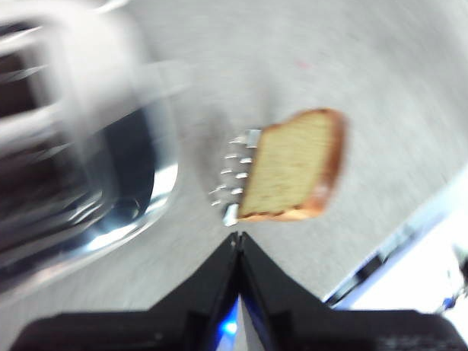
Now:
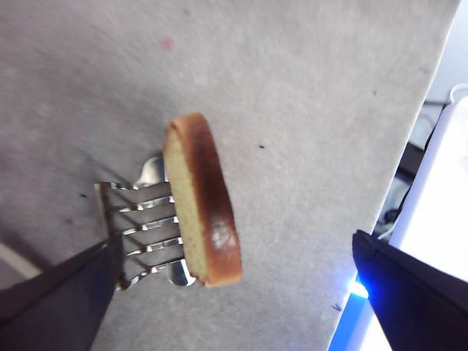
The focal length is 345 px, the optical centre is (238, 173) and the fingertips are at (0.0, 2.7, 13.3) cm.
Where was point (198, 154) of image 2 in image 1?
[340, 132]
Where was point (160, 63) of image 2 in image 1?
[291, 74]
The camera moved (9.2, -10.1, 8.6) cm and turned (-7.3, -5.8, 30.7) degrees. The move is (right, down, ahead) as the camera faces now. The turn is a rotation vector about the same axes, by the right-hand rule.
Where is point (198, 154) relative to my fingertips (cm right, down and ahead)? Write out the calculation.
Same point in image 1: (340, 132)
Lens distortion: small
Corrected for the turn = (340, 132) rotated by (7.3, 5.8, -30.7) degrees = (332, 27)
Parallax in x = 332 − 198 = 134 px
Pixels from centre = 332 − 238 = 94 px
Depth = (focal length × move right − pixels from centre × move ahead) ÷ parallax = (345 × 9.2 − 94 × 8.6) ÷ 134 = (3174 − 808.4) ÷ 134 = 2365.6 ÷ 134 = 17.7 cm
Right of the camera = (x − centre x) × depth ÷ focal length = (198 − 238) × 17.7 ÷ 345 = -2.1 cm
Down from the camera = (y − centre y) × depth ÷ focal length = (154 − 173) × 17.7 ÷ 345 = -1.0 cm
From the fingertips = (right, down, depth) − fingertips = (-2.1, -1.0, 17.7) − (0.0, 2.7, 13.3) = (-2.1, -3.7, 4.4) cm
If I closed now, would that point be between the fingertips? no
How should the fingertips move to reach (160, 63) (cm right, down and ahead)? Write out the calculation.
Same point in image 1: (291, 74)
Lens distortion: small
Corrected for the turn = (291, 74) rotated by (7.3, 5.8, -30.7) degrees = (255, 1)
Parallax in x = 255 − 160 = 95 px
Pixels from centre = 255 − 238 = 17 px
Depth = (focal length × move right − pixels from centre × move ahead) ÷ parallax = (345 × 9.2 − 17 × 8.6) ÷ 95 = (3174 − 146.2) ÷ 95 = 3027.8 ÷ 95 = 31.9 cm
Right of the camera = (x − centre x) × depth ÷ focal length = (160 − 238) × 31.9 ÷ 345 = -7.2 cm
Down from the camera = (y − centre y) × depth ÷ focal length = (63 − 173) × 31.9 ÷ 345 = -10.2 cm
From the fingertips = (right, down, depth) − fingertips = (-7.2, -10.2, 31.9) − (0.0, 2.7, 13.3) = (-7.2, -12.9, 18.6) cm
If I closed now, would that point be between the fingertips? no
